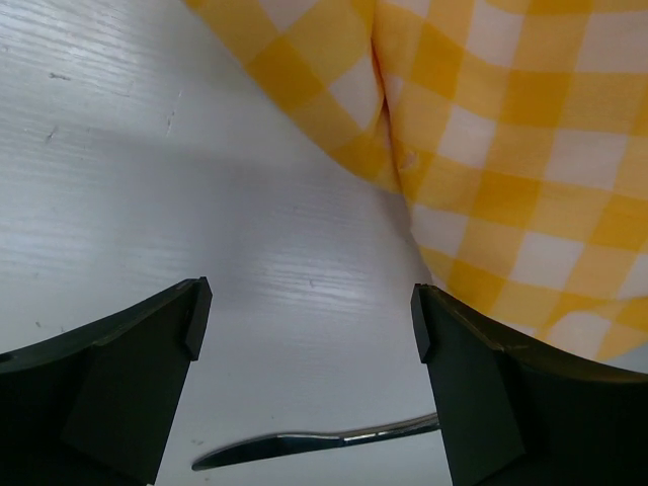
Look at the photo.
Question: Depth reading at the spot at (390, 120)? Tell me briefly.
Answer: Looks like 181 millimetres.

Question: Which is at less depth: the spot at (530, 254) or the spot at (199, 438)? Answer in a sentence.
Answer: Pretty sure it's the spot at (530, 254).

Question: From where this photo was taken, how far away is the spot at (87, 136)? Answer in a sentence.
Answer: The spot at (87, 136) sits about 175 millimetres away.

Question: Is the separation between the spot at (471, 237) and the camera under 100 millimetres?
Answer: No.

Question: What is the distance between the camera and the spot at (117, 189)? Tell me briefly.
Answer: Looks like 187 millimetres.

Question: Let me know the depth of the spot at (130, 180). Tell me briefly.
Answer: Around 187 millimetres.

